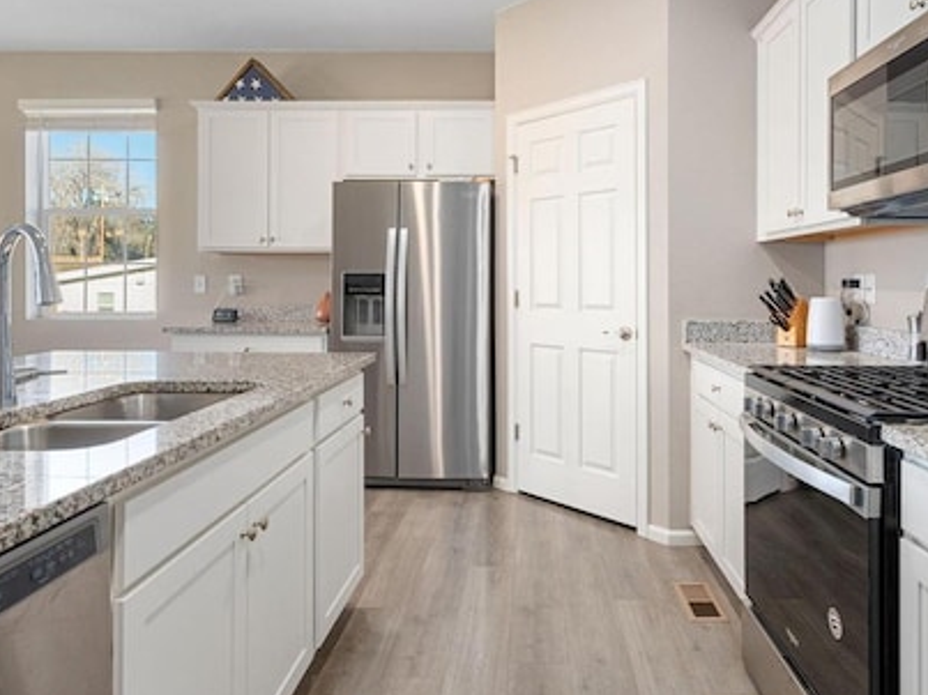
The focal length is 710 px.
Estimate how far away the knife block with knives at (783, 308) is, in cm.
293.9
